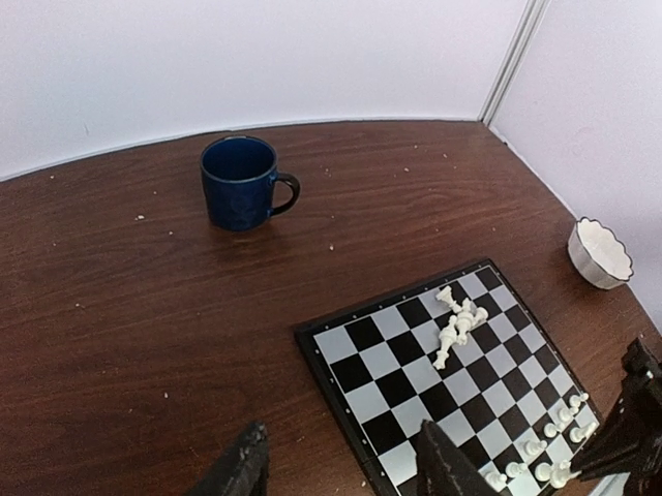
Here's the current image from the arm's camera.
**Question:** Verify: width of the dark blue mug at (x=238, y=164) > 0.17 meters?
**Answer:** No

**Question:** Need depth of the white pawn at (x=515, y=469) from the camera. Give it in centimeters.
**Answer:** The white pawn at (x=515, y=469) sits about 26.5 centimeters away.

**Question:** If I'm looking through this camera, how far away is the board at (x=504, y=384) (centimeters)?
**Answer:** It's 32.6 centimeters away.

